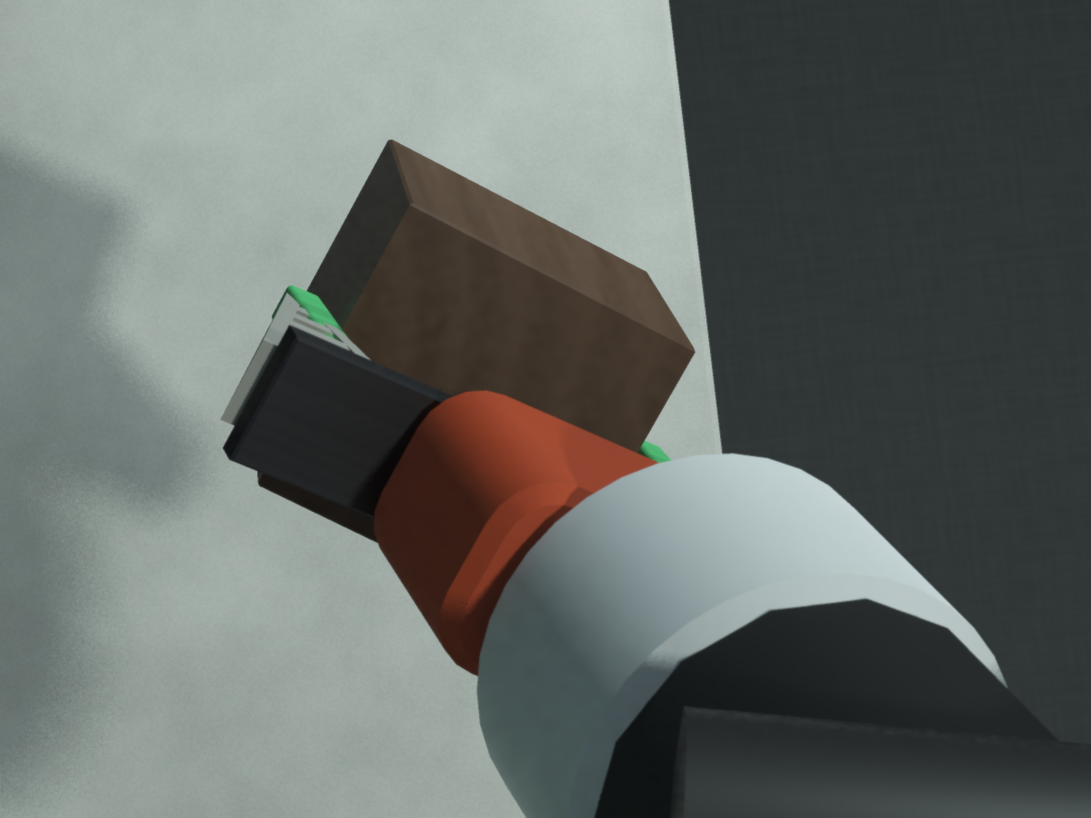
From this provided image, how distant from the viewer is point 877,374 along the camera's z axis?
1634 mm

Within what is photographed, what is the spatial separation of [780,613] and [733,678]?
0.014 m

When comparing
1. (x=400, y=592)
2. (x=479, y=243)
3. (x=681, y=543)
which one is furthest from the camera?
(x=400, y=592)

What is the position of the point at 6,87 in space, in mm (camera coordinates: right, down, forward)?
(-160, -95, 881)

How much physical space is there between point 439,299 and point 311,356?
65mm

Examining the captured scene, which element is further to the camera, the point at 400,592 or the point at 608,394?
the point at 400,592

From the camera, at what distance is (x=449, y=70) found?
0.882 metres

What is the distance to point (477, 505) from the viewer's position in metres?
0.458

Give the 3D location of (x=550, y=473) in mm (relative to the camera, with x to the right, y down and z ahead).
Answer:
(1, 10, 457)

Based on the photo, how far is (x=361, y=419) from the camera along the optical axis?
485 millimetres

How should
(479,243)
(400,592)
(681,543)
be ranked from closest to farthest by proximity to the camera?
(681,543) → (479,243) → (400,592)

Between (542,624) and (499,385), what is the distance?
11.3 cm

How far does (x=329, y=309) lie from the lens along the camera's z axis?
0.561 metres

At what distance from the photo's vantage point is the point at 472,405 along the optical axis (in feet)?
1.580

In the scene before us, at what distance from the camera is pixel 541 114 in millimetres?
878

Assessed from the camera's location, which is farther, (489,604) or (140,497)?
(140,497)

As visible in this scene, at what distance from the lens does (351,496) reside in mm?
490

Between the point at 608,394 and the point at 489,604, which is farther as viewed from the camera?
the point at 608,394

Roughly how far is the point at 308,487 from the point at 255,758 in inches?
13.94

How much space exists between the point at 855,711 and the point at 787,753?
36 millimetres

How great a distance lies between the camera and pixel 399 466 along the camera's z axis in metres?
0.487

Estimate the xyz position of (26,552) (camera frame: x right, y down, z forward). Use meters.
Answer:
(-0.147, 0.041, 0.844)

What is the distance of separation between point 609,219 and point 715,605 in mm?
464
